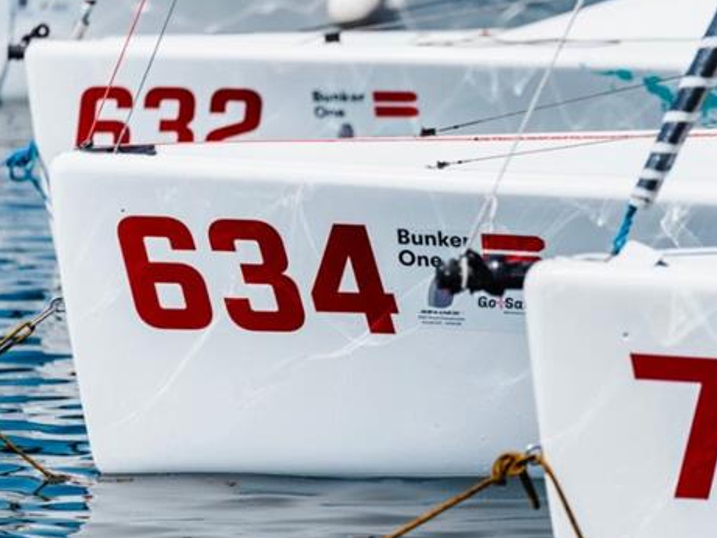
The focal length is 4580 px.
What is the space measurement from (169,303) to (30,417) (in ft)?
5.81

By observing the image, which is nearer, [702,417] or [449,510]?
[702,417]

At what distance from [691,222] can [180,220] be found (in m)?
1.30

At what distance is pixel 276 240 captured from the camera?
11555 mm

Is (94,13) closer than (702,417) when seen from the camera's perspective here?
No

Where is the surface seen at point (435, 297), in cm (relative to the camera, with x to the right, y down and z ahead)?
(19, 7, 1139)

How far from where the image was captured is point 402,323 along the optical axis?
11531 mm

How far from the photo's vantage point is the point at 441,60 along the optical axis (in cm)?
1738

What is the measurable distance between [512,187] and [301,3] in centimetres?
1295

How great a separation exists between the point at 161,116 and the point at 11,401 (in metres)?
4.09

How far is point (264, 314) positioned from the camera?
11.7 m

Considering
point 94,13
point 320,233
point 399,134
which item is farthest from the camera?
point 94,13

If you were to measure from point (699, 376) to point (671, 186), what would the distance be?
8.86 ft

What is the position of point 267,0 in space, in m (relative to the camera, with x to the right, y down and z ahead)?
(-0.48, -1.42, 24.19)

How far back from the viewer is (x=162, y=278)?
1170 cm

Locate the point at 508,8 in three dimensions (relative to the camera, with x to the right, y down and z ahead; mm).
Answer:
(788, -1363, 23985)

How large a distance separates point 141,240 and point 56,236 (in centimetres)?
27

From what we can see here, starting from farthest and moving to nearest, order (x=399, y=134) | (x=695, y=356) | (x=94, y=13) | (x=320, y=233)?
(x=94, y=13), (x=399, y=134), (x=320, y=233), (x=695, y=356)

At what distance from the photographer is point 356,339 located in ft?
38.1

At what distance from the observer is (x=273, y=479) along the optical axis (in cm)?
1205

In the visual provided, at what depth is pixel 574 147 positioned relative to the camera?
1256cm

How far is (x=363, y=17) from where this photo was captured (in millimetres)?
23799

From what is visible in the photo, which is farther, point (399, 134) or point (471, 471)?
point (399, 134)
